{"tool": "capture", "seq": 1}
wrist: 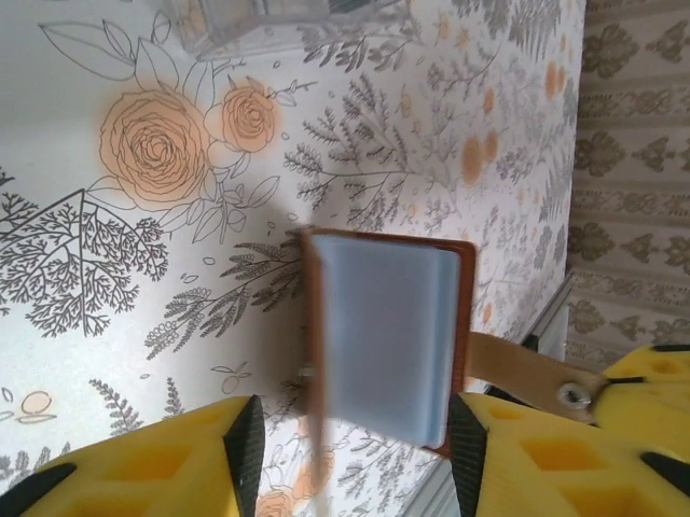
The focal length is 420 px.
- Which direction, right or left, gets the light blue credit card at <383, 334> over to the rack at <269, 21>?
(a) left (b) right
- (a)
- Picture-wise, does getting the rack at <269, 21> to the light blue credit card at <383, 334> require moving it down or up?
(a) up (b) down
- (b)
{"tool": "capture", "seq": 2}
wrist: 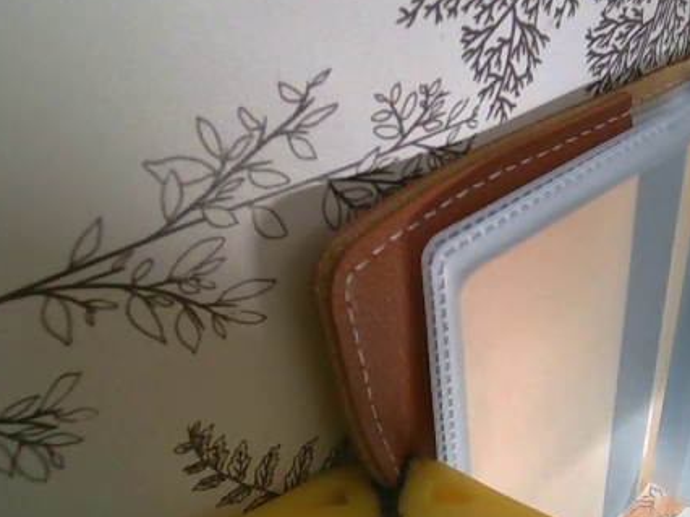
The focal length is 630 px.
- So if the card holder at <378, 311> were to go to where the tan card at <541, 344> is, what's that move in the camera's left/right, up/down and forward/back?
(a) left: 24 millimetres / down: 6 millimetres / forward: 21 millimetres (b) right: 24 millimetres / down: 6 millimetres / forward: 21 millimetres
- (b)
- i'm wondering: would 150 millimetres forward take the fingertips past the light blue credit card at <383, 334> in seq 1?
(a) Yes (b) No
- (a)
